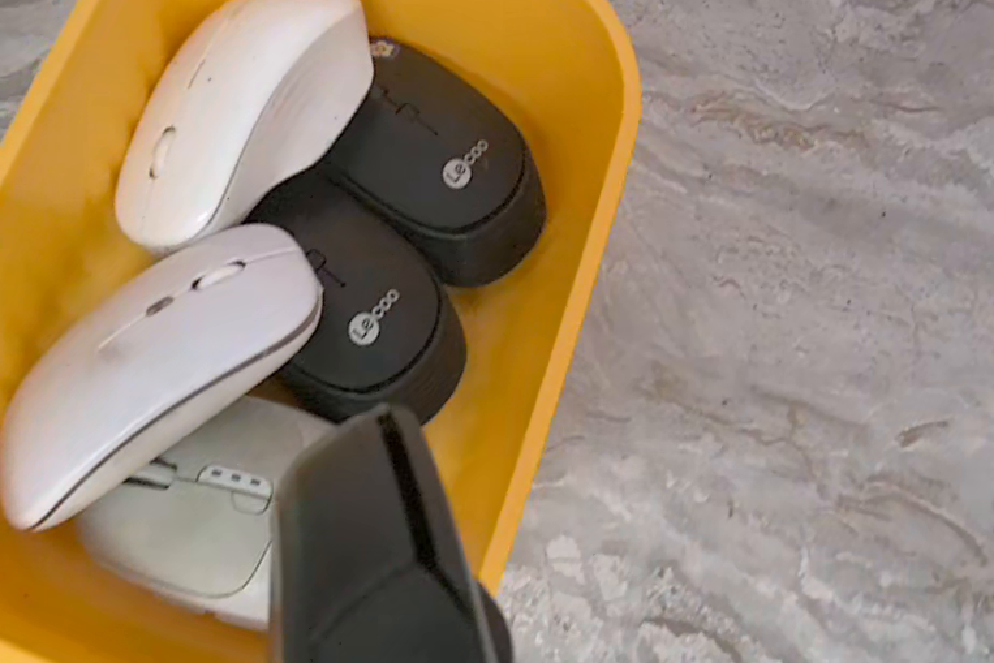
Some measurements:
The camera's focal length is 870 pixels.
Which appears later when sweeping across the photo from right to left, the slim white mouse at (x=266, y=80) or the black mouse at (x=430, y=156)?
The slim white mouse
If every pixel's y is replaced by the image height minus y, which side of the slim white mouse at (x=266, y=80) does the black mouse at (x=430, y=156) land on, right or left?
Right
